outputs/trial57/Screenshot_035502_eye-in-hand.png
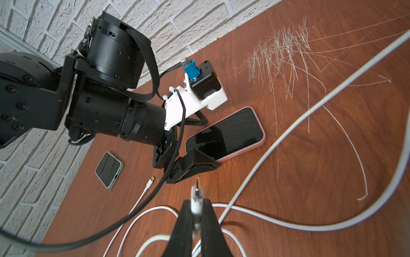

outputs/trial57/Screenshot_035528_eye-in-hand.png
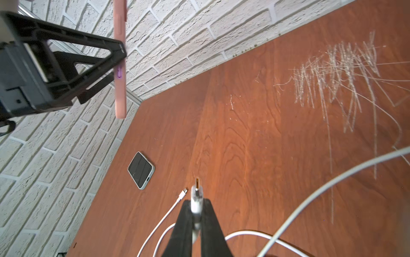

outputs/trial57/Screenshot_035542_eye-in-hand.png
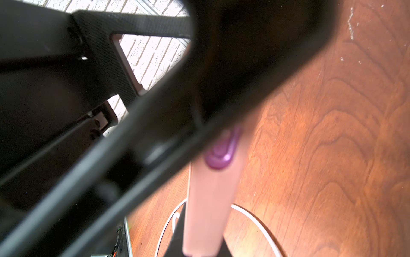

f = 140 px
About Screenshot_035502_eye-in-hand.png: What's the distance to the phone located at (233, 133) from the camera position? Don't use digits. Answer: Twenty-six centimetres.
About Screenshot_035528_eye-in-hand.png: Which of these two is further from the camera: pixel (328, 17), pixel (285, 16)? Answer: Pixel (285, 16).
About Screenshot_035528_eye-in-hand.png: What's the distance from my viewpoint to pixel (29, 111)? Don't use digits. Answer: Fifteen centimetres.
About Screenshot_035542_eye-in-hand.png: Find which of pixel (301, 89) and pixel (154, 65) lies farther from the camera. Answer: Pixel (154, 65).
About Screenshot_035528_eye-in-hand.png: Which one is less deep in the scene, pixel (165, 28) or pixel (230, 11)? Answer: Pixel (230, 11).
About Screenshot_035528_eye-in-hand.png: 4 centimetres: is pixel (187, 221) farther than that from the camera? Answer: Yes.
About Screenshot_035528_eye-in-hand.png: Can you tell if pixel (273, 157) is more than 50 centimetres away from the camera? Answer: No.
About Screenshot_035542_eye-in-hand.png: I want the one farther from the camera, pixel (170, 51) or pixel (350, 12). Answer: Pixel (170, 51).
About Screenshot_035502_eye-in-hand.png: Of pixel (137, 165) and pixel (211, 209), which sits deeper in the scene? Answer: Pixel (137, 165).
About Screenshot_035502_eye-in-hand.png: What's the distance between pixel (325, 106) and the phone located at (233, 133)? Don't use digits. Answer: Fourteen centimetres.
